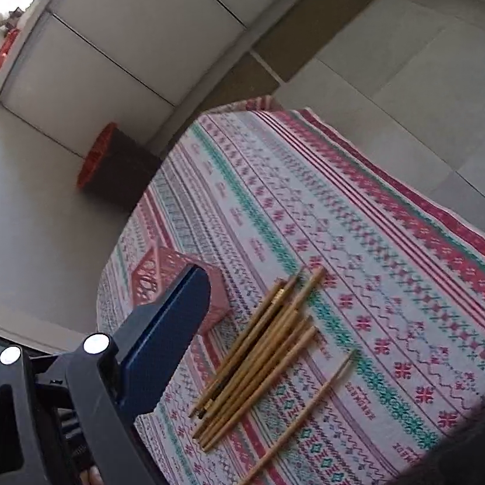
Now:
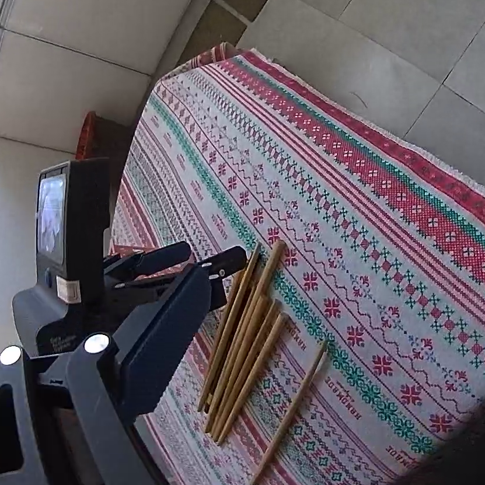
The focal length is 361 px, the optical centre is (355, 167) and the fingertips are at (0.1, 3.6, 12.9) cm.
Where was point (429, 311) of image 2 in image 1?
[449, 325]
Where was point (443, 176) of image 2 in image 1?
[466, 231]
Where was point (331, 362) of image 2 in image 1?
[354, 369]
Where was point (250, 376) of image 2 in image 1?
[264, 383]
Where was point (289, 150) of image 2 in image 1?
[343, 195]
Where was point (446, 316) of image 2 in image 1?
[462, 328]
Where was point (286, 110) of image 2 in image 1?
[341, 164]
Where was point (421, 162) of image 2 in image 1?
[450, 219]
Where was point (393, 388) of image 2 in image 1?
[409, 390]
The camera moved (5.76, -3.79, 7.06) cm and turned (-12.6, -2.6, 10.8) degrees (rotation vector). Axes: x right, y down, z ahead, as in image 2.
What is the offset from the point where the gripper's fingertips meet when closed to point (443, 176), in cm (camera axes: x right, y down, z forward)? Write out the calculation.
Same point in image 1: (466, 231)
Lens distortion: small
With the camera's turn undone = (466, 231) rotated by (12.6, 2.6, -10.8) degrees = (486, 128)
Shift in y = 128 - 176 = -48 px
Pixels from centre = 128 - 167 = -39 px
Depth = (focal length * move down - pixels from centre * move ahead) / shift = (361 * (-3.79) - (-39) * 7.06) / (-48) = (-1368.19 - (-275.34)) / (-48) = -1092.85 / (-48) = 22.8 cm
Right of the camera = (x - centre x) * depth / focal length = (443 - 355) * 22.8 / 361 = 5.6 cm
Down from the camera = (y - centre y) * depth / focal length = (176 - 167) * 22.8 / 361 = 0.6 cm
From the fingertips = (right, down, depth) - fingertips = (5.6, 0.6, 22.8) - (0.1, 3.6, 12.9) = (5.5, -3.0, 9.9) cm
Between the fingers? no
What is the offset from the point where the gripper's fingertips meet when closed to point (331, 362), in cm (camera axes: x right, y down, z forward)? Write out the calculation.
Same point in image 1: (354, 369)
Lens distortion: significant, but it mostly cancels in the depth
With the camera's turn undone = (354, 369) rotated by (12.6, 2.6, -10.8) degrees = (397, 271)
Shift in y = 271 - 362 = -91 px
Pixels from centre = 271 - 167 = 104 px
Depth = (focal length * move down - pixels from centre * move ahead) / shift = (361 * (-3.79) - 104 * 7.06) / (-91) = (-1368.19 - 734.24) / (-91) = -2102.43 / (-91) = 23.1 cm
Right of the camera: about -1.7 cm
Down from the camera: about 13.9 cm
From the fingertips = (right, down, depth) - fingertips = (-1.7, 13.9, 23.1) - (0.1, 3.6, 12.9) = (-1.8, 10.3, 10.2) cm
Between the fingers? no
